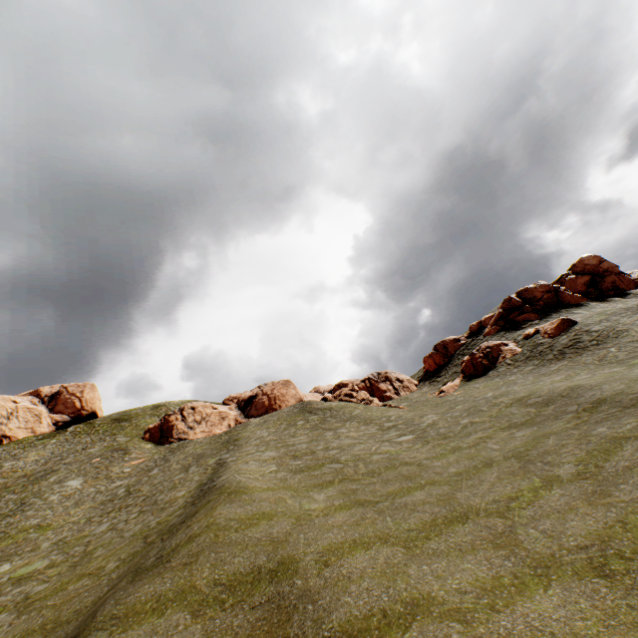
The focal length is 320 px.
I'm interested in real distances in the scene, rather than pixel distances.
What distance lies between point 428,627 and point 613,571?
154 inches

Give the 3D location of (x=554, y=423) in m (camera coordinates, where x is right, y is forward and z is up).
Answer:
(11.08, 14.99, -4.90)

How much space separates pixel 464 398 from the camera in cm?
2836

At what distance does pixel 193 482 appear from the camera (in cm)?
2312

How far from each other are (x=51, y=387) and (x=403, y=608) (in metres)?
83.7

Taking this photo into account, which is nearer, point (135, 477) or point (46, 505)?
point (46, 505)

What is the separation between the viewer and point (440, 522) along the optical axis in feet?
32.9

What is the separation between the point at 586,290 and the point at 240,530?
51832mm

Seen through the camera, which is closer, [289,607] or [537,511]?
[289,607]

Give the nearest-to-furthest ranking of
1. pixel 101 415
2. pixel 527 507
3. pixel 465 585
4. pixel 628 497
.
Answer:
pixel 465 585 → pixel 628 497 → pixel 527 507 → pixel 101 415

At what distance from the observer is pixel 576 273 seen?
150 feet

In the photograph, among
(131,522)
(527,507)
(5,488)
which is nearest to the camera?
(527,507)

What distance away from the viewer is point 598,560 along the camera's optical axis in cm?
678

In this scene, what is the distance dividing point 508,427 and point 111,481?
3590 cm

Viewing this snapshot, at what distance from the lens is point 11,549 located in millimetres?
20641

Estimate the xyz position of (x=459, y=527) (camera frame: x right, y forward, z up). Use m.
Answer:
(4.17, 9.50, -6.22)

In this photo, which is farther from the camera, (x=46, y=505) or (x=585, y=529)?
(x=46, y=505)

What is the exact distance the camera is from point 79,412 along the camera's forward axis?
65.8 metres

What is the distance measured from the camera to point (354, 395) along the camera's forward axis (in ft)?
131

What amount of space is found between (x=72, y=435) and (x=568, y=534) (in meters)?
69.9

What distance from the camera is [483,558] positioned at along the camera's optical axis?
26.0 feet

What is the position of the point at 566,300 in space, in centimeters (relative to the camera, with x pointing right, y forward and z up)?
(3029, 3900, 225)

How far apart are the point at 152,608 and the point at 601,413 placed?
58.9ft
